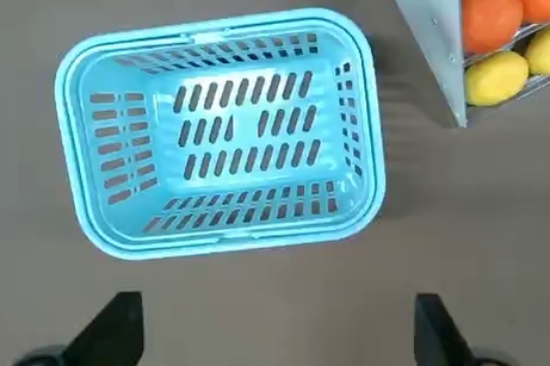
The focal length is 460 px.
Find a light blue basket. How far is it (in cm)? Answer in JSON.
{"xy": [223, 135], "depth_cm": 64.4}
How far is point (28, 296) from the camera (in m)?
0.680
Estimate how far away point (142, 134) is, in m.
0.607
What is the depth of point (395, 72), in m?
0.630
